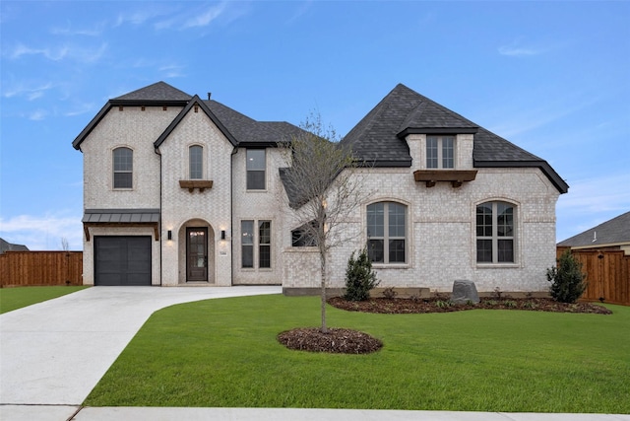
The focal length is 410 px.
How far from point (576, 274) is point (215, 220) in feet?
50.5

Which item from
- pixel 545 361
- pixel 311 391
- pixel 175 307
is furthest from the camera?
pixel 175 307

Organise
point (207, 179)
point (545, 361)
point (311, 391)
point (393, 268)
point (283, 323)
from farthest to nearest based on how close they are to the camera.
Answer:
1. point (207, 179)
2. point (393, 268)
3. point (283, 323)
4. point (545, 361)
5. point (311, 391)

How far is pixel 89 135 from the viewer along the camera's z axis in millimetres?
20891

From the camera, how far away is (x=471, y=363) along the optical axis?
264 inches

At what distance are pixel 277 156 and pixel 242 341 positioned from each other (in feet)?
47.9

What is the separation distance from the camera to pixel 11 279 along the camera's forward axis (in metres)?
21.0

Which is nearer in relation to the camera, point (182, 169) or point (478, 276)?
point (478, 276)

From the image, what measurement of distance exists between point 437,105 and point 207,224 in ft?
41.0

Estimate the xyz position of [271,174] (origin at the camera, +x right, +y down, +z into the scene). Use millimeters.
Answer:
(-2265, -1883, 21438)

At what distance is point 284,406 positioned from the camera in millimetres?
4980

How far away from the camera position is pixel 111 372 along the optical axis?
20.5 feet

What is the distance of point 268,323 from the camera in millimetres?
9898

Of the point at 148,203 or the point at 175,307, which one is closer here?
the point at 175,307

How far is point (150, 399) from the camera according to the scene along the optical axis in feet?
16.9

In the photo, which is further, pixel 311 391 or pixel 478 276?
pixel 478 276

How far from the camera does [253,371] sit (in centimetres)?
612

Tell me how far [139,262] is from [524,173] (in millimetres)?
18120

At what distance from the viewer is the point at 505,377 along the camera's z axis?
6094 mm

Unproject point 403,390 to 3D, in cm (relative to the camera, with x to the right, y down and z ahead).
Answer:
(115, 236, 543)

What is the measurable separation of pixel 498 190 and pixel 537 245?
8.30 ft

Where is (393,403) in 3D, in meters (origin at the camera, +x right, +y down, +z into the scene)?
(0.96, 2.37, 5.09)

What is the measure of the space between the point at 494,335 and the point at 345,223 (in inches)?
290
